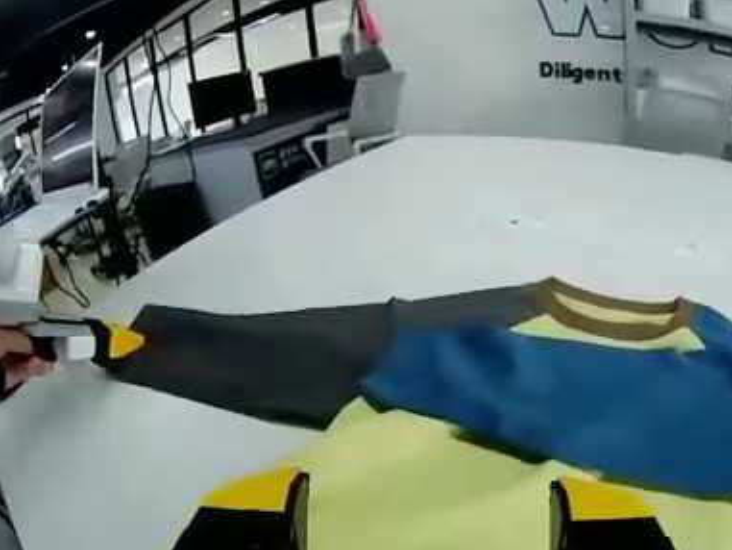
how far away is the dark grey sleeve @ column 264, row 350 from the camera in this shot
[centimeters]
32.6 centimeters

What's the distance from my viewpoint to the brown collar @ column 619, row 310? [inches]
11.4 inches

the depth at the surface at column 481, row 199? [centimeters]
57.7 centimeters

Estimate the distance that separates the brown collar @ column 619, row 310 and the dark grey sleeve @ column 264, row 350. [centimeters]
30.0 centimeters

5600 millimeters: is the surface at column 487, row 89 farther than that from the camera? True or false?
false

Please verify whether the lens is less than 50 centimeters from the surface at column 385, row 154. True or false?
false

